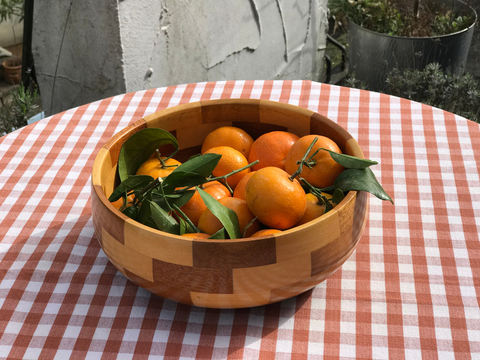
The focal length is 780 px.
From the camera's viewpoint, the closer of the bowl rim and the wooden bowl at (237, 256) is the wooden bowl.
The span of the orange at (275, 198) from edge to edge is 6 cm.
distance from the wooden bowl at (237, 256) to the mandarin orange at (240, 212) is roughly 8 cm
